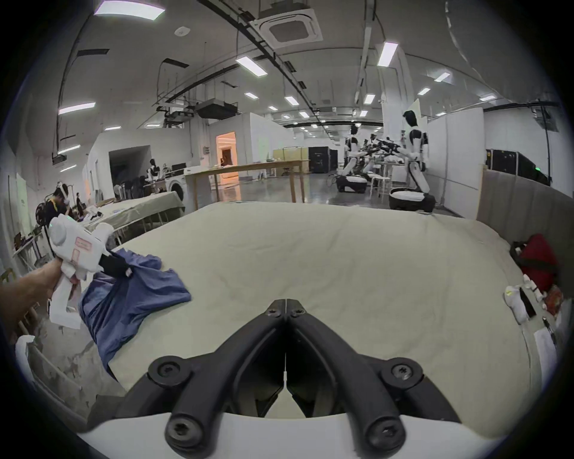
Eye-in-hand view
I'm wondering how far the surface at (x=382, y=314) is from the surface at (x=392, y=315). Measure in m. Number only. 0.022
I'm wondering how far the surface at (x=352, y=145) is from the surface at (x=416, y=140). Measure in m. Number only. 1.666
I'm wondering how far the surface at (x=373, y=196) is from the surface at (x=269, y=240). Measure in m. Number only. 3.225
